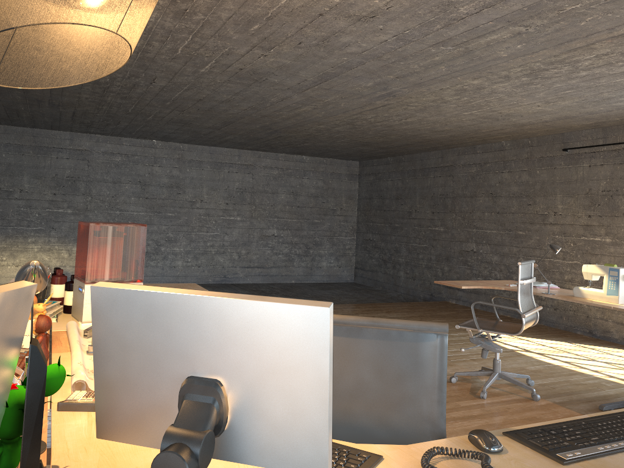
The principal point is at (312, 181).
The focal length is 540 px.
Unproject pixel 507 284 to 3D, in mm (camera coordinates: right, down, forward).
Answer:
(1808, 949, 4980)

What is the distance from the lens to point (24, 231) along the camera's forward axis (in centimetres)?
884

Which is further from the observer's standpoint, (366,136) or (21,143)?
(21,143)

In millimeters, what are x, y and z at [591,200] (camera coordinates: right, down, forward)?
(3407, 232, 6559)

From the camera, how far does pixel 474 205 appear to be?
837 centimetres

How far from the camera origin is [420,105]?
574cm

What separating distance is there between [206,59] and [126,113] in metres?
3.10

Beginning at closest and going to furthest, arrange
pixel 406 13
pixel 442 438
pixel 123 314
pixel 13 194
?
pixel 123 314, pixel 442 438, pixel 406 13, pixel 13 194

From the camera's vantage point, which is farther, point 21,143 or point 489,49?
point 21,143

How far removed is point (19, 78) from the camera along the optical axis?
1582mm

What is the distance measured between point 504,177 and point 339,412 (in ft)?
23.0

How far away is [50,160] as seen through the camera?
9046mm

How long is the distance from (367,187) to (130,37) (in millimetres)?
9964

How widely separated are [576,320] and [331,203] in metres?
5.65

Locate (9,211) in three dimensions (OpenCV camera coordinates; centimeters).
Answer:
(-492, 49, 875)

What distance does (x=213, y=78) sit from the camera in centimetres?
502

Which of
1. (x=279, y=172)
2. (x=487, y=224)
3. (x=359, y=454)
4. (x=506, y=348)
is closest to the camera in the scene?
(x=359, y=454)

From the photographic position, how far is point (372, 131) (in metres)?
7.59

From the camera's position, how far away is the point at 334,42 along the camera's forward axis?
3836 millimetres

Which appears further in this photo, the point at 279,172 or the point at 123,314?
the point at 279,172

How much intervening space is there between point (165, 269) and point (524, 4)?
8216mm

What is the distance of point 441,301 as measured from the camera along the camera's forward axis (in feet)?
28.8

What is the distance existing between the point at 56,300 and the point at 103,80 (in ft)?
9.93
